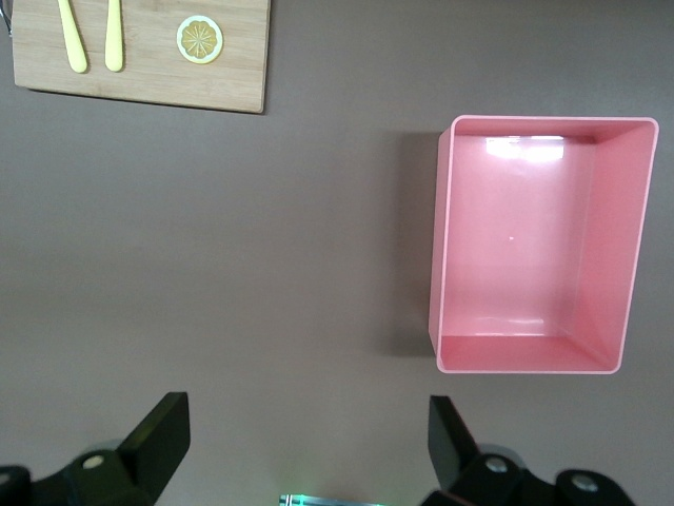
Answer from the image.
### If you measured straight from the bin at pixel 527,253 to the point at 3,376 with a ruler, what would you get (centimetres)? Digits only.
83.6

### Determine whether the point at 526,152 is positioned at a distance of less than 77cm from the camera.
yes

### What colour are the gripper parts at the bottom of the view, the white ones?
They're black, not white.

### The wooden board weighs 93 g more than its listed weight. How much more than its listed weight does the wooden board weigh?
93 g more

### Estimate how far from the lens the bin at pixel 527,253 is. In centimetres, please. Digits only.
59.6

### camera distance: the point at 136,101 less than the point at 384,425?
yes

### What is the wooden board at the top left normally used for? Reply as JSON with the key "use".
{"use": "cutting or serving food"}

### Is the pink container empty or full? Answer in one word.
Empty

